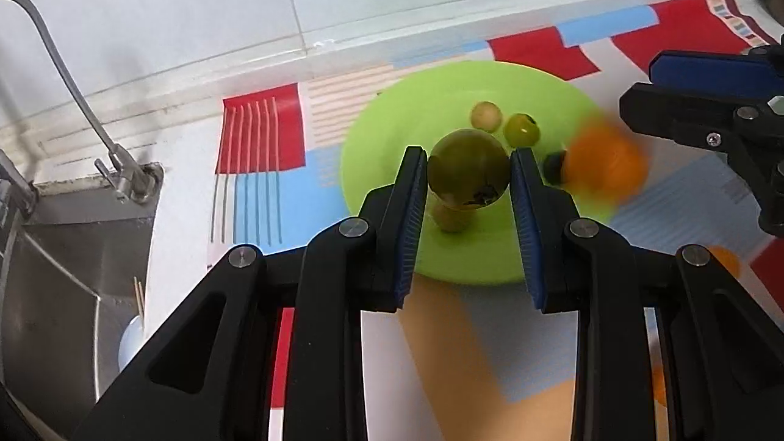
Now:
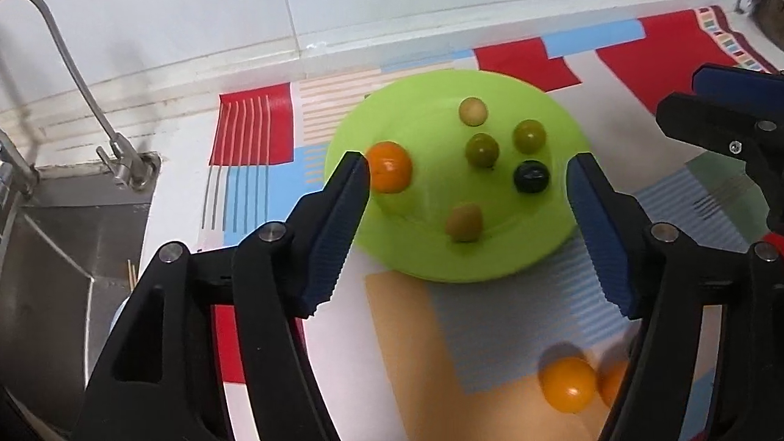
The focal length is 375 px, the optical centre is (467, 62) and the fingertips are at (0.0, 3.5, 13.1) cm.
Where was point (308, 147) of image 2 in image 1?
[320, 150]
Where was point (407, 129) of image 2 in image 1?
[423, 125]
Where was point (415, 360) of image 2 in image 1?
[446, 366]
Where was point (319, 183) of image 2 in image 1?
[338, 186]
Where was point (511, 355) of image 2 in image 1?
[551, 359]
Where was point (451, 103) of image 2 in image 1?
[468, 96]
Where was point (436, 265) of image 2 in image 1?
[466, 267]
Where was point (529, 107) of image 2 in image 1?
[550, 96]
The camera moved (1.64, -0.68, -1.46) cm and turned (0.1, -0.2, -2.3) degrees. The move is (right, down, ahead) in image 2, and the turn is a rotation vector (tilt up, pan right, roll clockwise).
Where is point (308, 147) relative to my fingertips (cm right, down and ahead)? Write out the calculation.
Match in image 1: (320, 150)
Lens distortion: too large to triangulate
Estimated depth ≈ 31.9 cm
Right of the camera ≈ -14.8 cm
Down from the camera ≈ 7.9 cm
From the fingertips = (right, down, depth) - fingertips = (-14.8, 7.9, 31.9) - (0.0, 3.5, 13.1) = (-14.8, 4.4, 18.8) cm
Between the fingers? no
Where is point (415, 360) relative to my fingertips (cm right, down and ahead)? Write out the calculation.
Match in image 1: (446, 366)
Lens distortion: too large to triangulate
Estimated depth ≈ 17.8 cm
Right of the camera ≈ -3.3 cm
Down from the camera ≈ 18.6 cm
From the fingertips = (right, down, depth) - fingertips = (-3.3, 18.6, 17.8) - (0.0, 3.5, 13.1) = (-3.3, 15.1, 4.7) cm
Between the fingers? no
